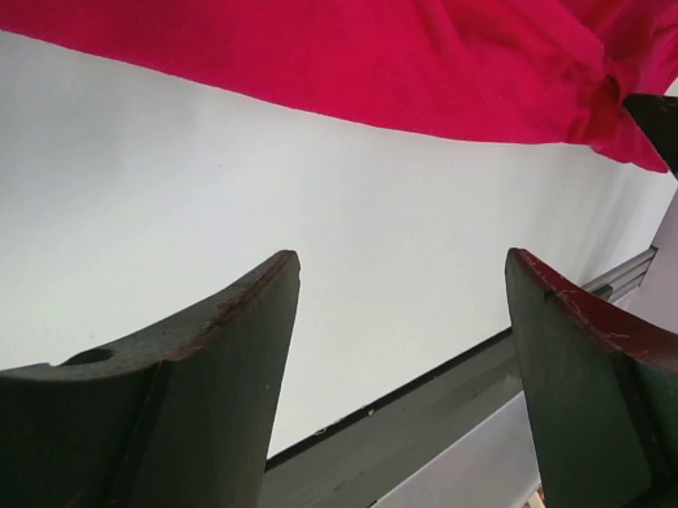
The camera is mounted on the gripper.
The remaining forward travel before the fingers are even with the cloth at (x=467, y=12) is 5 inches.
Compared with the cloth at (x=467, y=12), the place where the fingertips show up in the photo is lower.
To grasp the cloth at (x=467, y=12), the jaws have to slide right.
